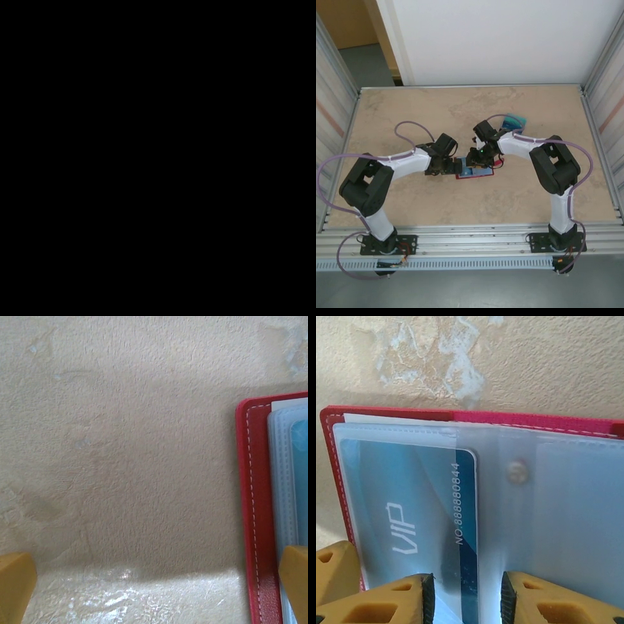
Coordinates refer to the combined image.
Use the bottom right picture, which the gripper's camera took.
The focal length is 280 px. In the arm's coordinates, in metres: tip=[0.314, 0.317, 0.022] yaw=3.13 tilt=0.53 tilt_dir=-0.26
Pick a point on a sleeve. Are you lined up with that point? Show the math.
Sleeve: pixel (581, 529)
Going straight down, the gripper lands at: (471, 581)
Offset right in the picture ≈ 0.032 m
Offset up in the picture ≈ 0.027 m
Picture right, in the arm's axes = (cos(yaw), sin(yaw)) = (cos(3.13), sin(3.13)) = (-1.000, 0.012)
Picture up, in the arm's axes = (-sin(yaw), cos(yaw)) = (-0.012, -1.000)
Move = offset right × picture right + offset up × picture up = 0.032 × (-1.000, 0.012) + 0.027 × (-0.012, -1.000) = (-0.032, -0.027) m
Target = tip + move = (0.314, 0.317) + (-0.032, -0.027) = (0.282, 0.290) m
Length of the move = √((-0.032)² + (-0.027)²) = 0.042 m
Lined up (within 0.02 m)? 0.042 ≥ 0.02, so no
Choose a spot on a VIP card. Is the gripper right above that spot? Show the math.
VIP card: pixel (404, 507)
Going straight down, the gripper lands at: (471, 581)
Offset right in the picture ≈ -0.025 m
Offset up in the picture ≈ 0.023 m
Picture right, in the arm's axes = (cos(yaw), sin(yaw)) = (cos(3.13), sin(3.13)) = (-1.000, 0.012)
Picture up, in the arm's axes = (-sin(yaw), cos(yaw)) = (-0.012, -1.000)
Move = offset right × picture right + offset up × picture up = -0.025 × (-1.000, 0.012) + 0.023 × (-0.012, -1.000) = (0.025, -0.023) m
Target = tip + move = (0.314, 0.317) + (0.025, -0.023) = (0.339, 0.294) m
Length of the move = √(0.025² + (-0.023)²) = 0.034 m
Lined up (within 0.02 m)? 0.034 ≥ 0.02, so no
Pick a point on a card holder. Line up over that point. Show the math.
Card holder: pixel (337, 457)
Going straight down, the gripper lands at: (471, 581)
Offset right in the picture ≈ -0.056 m
Offset up in the picture ≈ 0.037 m
Picture right, in the arm's axes = (cos(yaw), sin(yaw)) = (cos(3.13), sin(3.13)) = (-1.000, 0.012)
Picture up, in the arm's axes = (-sin(yaw), cos(yaw)) = (-0.012, -1.000)
Move = offset right × picture right + offset up × picture up = -0.056 × (-1.000, 0.012) + 0.037 × (-0.012, -1.000) = (0.056, -0.038) m
Target = tip + move = (0.314, 0.317) + (0.056, -0.038) = (0.370, 0.279) m
Length of the move = √(0.056² + (-0.038)²) = 0.068 m
Lined up to begin with (within 0.02 m)? 0.068 ≥ 0.02, so no
